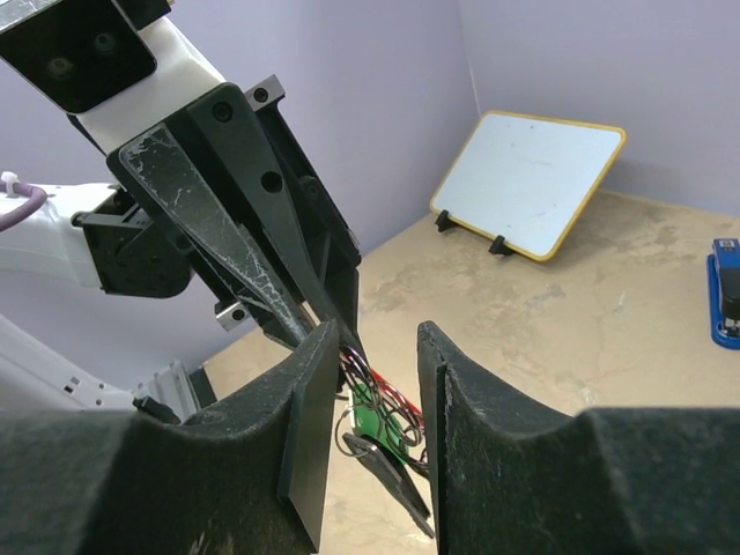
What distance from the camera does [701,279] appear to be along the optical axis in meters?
0.545

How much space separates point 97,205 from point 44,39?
0.169 meters

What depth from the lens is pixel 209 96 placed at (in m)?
0.171

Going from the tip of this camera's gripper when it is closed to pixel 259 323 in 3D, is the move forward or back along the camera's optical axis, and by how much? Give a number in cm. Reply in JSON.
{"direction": "forward", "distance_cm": 5.9}

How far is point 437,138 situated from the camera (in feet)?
2.931

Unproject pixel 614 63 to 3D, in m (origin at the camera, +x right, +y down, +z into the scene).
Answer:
(0.336, -0.313, 0.637)

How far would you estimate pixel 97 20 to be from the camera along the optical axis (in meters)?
0.153

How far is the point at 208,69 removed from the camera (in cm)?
18.3

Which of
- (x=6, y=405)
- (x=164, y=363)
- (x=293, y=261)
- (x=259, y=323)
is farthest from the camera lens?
(x=164, y=363)

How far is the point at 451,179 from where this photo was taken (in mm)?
839

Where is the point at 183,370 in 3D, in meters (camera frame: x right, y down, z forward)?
(-0.328, 0.147, 0.763)

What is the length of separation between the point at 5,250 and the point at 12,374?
0.477ft

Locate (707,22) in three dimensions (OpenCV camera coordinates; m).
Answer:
(0.383, -0.303, 0.522)

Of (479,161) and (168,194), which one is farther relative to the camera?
(479,161)

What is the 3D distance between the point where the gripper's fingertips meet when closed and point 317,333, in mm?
25

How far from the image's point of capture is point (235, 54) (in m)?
0.656

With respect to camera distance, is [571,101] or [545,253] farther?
[571,101]

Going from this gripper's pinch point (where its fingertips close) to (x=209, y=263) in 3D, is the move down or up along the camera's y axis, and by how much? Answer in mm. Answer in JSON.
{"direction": "up", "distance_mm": 25}

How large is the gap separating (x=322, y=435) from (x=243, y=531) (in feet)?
0.139

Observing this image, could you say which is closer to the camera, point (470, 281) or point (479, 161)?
point (470, 281)

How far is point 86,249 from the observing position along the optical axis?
0.284 metres

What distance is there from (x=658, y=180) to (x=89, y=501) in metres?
0.807

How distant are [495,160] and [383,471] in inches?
27.83

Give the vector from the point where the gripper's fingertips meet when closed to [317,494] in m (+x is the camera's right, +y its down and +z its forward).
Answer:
(-0.011, 0.028, -0.056)

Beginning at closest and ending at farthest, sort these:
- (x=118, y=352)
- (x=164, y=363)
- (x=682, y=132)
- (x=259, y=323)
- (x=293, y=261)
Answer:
(x=293, y=261) < (x=259, y=323) < (x=682, y=132) < (x=118, y=352) < (x=164, y=363)

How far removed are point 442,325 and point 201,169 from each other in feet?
1.633

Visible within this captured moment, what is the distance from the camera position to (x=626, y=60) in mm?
621
